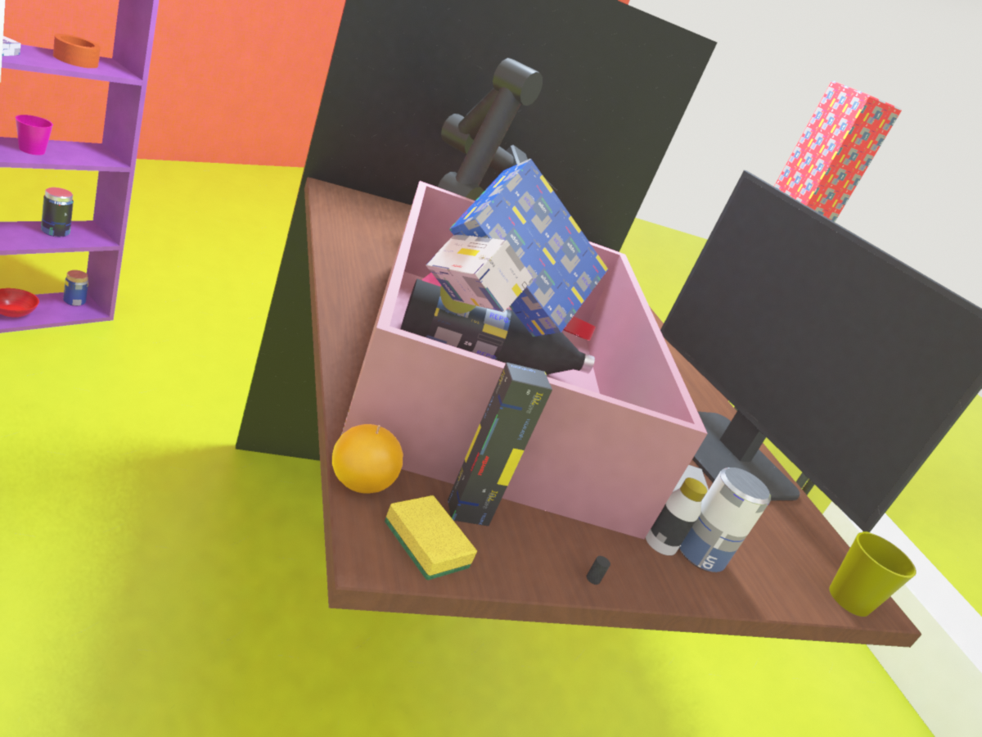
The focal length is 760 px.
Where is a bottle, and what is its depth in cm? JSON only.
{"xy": [677, 517], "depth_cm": 92.6}
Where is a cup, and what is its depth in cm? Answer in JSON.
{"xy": [867, 576], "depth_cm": 95.7}
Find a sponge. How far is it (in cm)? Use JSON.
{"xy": [430, 537], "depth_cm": 78.5}
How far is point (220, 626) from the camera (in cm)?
155.0
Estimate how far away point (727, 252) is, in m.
1.269
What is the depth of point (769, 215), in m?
1.201
